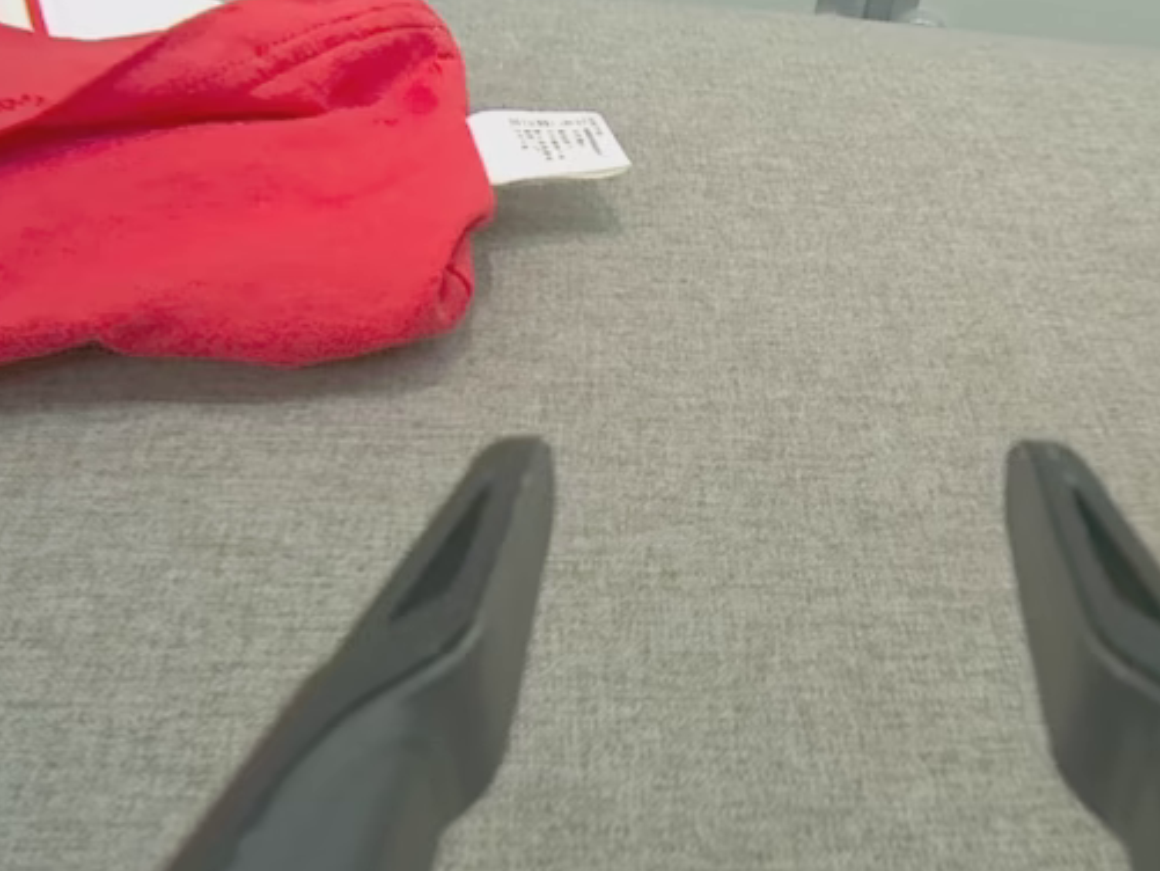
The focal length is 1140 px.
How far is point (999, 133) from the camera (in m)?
0.325
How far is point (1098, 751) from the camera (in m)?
0.082
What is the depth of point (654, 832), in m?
0.159
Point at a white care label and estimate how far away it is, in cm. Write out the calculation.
Position in the image: (533, 144)
Opposite edges: (478, 147), (619, 147)
Size in pixels = 619 - 478 = 141 px
Physical size ≈ 3.1 cm
Depth = focal length · physical size / size in pixels = 1140 · 3.1 / 141 = 25.1 cm
